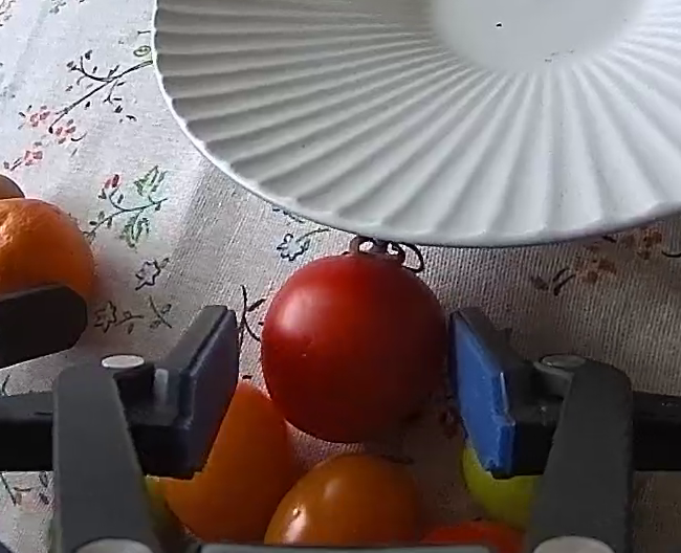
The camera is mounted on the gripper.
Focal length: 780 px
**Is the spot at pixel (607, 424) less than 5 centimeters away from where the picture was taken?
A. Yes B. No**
B

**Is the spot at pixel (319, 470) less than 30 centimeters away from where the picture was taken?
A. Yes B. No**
A

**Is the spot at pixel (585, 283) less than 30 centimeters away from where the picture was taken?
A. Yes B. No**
A

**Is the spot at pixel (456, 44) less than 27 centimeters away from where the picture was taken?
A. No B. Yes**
B

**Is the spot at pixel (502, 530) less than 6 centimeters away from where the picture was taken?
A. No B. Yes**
A

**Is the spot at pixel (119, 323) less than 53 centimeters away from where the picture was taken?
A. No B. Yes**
B

